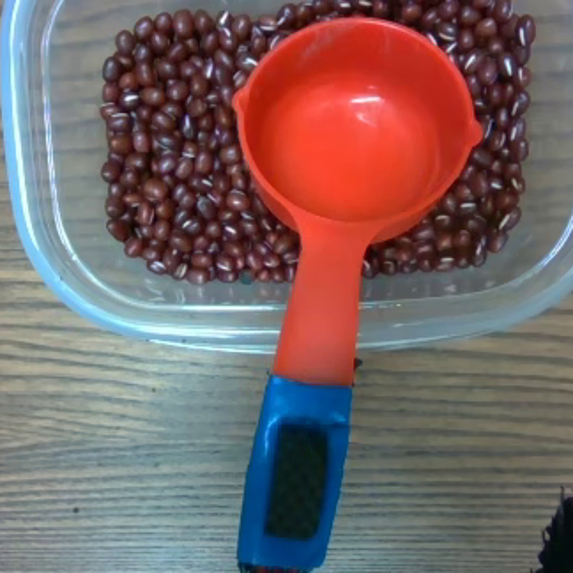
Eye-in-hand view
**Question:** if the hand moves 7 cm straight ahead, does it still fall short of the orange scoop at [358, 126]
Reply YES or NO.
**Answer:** YES.

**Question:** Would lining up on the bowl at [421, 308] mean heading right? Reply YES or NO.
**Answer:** YES.

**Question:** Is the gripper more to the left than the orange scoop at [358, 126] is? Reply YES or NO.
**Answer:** YES.

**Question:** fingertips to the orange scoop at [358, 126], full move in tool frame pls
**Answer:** Right by 2.5 cm, then up by 5.1 cm, then forward by 11.2 cm.

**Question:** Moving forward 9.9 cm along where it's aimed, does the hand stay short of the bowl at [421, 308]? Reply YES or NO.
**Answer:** NO.

